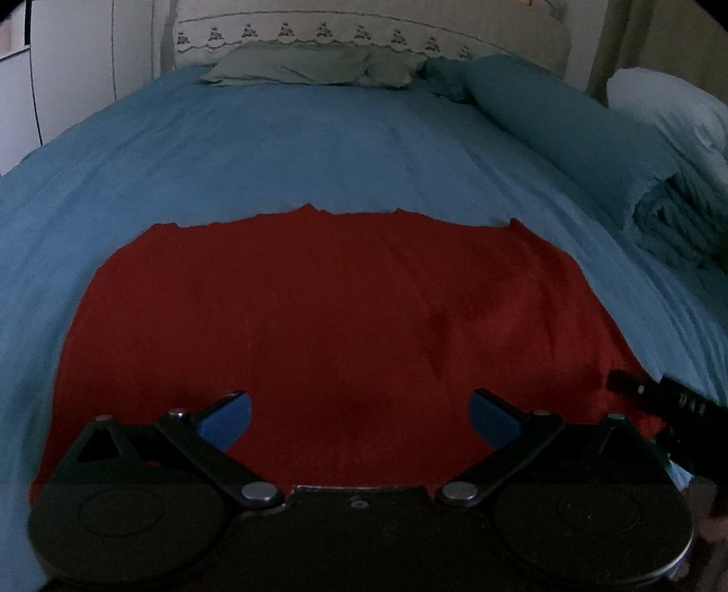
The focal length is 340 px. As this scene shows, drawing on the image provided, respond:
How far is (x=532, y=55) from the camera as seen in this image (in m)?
1.113

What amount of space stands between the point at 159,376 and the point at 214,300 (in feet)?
0.227

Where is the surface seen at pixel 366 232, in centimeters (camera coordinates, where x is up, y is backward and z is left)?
(7.8, -30.8, -0.6)

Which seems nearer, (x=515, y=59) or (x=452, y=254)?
(x=452, y=254)

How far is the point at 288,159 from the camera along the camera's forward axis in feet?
1.415

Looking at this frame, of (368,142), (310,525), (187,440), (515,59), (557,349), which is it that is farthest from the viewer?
(515,59)

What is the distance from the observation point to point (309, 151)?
0.458 metres

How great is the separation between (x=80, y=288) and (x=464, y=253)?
1.180ft

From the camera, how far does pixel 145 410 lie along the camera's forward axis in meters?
0.164

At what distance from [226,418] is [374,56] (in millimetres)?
1252

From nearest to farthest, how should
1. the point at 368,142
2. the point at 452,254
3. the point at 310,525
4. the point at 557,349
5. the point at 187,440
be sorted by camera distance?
the point at 310,525 < the point at 187,440 < the point at 557,349 < the point at 452,254 < the point at 368,142

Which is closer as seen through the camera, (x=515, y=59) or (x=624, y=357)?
(x=624, y=357)

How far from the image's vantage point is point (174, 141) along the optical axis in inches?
17.75

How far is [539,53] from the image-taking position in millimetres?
1102

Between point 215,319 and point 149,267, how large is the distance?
91 mm

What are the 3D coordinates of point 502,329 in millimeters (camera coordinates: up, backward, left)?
(-9, -238, -106)

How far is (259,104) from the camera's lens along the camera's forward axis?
24.69 inches

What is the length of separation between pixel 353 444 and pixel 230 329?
0.108 metres

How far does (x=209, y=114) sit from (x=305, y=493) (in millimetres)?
743

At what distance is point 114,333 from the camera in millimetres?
192

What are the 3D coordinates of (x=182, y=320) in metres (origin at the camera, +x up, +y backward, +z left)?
(-0.003, -0.210, 0.122)

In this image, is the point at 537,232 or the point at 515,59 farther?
the point at 515,59

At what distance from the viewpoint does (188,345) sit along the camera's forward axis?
198 mm
